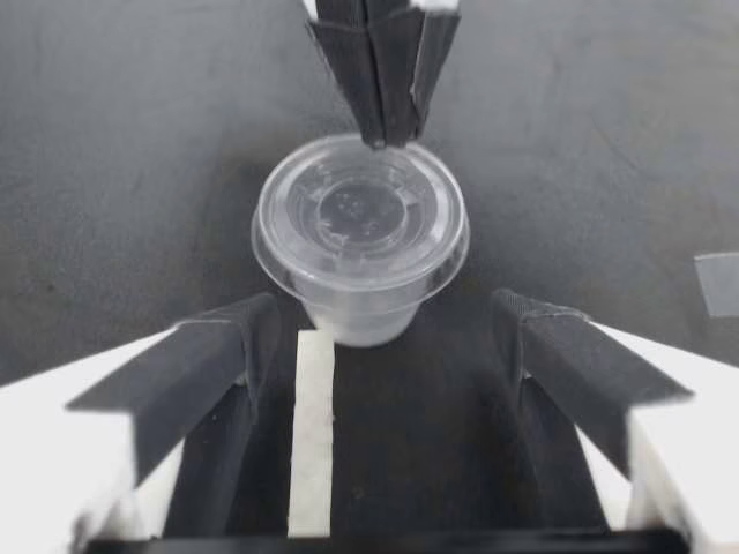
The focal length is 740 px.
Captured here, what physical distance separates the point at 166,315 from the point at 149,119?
0.203ft

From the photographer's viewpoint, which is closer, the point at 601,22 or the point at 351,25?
the point at 351,25

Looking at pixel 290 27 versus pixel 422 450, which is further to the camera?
pixel 290 27

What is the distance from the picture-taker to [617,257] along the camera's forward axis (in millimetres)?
184

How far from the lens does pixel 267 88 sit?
21.0 centimetres

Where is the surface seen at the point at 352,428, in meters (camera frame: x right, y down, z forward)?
(-0.009, 0.034, 0.162)

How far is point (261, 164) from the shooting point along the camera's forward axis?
19.6cm

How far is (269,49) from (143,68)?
0.121 feet

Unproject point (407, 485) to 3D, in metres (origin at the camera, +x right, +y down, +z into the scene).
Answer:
(0.003, 0.045, 0.157)

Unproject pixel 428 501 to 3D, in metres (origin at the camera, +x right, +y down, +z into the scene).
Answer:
(0.008, 0.048, 0.155)

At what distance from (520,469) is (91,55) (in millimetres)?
167

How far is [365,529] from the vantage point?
0.500ft

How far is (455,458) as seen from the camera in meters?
0.159

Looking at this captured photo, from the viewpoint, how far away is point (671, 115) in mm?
207

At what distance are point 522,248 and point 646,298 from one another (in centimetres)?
3.2

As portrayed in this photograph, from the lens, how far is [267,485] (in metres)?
0.156

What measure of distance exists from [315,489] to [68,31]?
15.7cm

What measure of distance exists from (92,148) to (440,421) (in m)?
0.119

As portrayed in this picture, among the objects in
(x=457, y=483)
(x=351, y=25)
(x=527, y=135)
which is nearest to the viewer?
(x=351, y=25)

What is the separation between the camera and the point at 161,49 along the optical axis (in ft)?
0.713

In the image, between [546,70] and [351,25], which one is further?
[546,70]

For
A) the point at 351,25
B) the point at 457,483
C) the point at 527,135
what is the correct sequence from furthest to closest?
the point at 527,135, the point at 457,483, the point at 351,25

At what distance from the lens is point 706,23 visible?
224 mm
